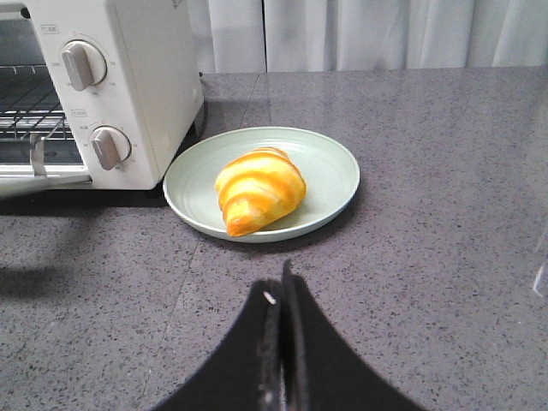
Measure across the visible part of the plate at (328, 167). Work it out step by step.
Real size ≈ 18.7 cm
Opposite edges: (164, 192), (359, 177)
Apparent size = √((359 − 164)² + (192 − 177)²) = 196 px
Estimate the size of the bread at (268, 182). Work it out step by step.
Real size ≈ 7.6 cm
Opposite edges: (221, 208), (295, 168)
Apparent size = √((295 − 221)² + (208 − 168)²) = 84 px
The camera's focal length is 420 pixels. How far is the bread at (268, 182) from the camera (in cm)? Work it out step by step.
Depth = focal length × real size ÷ apparent size = 420 × 7.6 ÷ 84 = 38.0 cm
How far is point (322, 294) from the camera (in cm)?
32.7
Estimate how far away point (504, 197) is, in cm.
41.4
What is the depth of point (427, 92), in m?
0.627
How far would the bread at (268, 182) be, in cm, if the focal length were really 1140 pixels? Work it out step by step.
Depth = focal length × real size ÷ apparent size = 1140 × 7.6 ÷ 84 = 103.1 cm
